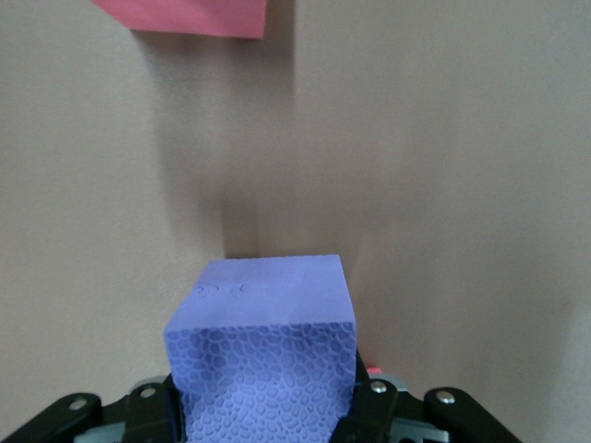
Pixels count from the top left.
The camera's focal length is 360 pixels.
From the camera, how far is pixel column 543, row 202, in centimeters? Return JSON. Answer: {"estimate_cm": 19.8}
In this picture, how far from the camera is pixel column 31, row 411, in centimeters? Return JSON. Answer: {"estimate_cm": 19.7}
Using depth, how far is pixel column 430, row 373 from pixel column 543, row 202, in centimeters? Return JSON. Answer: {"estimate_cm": 12.1}
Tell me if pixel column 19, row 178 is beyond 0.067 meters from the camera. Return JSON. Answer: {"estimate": true}
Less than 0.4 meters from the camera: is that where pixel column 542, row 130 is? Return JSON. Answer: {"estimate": true}
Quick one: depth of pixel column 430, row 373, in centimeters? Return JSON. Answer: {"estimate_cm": 22.1}
